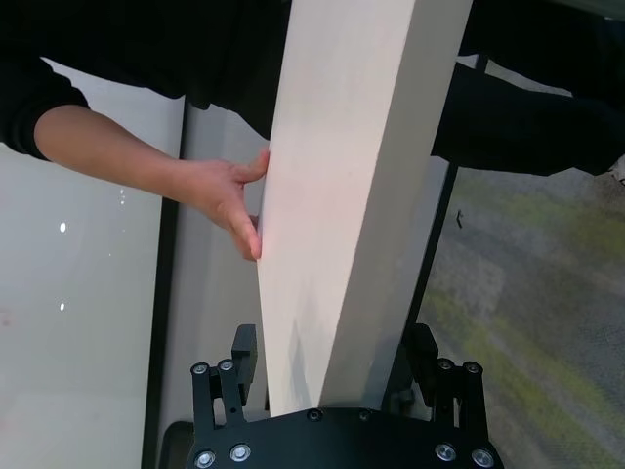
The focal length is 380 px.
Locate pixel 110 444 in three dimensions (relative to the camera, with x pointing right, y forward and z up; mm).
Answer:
(-813, 1564, -847)

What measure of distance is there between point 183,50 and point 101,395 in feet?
4.752

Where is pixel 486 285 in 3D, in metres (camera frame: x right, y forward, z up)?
(0.569, 1.213, -0.150)

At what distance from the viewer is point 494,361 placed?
1.139 metres

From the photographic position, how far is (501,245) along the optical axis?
46.17 inches

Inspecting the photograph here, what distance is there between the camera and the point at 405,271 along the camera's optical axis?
1.573 meters

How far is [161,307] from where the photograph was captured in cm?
141.1

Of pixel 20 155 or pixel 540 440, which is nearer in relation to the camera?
pixel 540 440

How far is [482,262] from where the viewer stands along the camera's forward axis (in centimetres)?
124.9

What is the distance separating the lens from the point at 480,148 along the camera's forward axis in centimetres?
67.1

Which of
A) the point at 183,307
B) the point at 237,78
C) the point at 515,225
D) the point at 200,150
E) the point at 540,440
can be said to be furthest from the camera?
the point at 183,307

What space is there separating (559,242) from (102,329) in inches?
59.38

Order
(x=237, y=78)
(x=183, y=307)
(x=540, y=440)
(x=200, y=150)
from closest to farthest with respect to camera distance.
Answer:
(x=237, y=78), (x=540, y=440), (x=200, y=150), (x=183, y=307)

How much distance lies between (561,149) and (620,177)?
0.178 meters

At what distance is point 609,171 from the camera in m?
0.761

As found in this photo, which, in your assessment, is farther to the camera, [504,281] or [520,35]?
[504,281]

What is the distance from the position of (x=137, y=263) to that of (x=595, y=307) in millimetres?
1356

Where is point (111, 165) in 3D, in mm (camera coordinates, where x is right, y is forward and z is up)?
(-248, 481, 92)

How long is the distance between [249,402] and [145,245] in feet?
2.603

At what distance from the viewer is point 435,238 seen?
1524mm

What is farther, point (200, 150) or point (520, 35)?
point (200, 150)

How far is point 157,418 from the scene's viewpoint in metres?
1.556

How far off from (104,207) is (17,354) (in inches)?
25.42
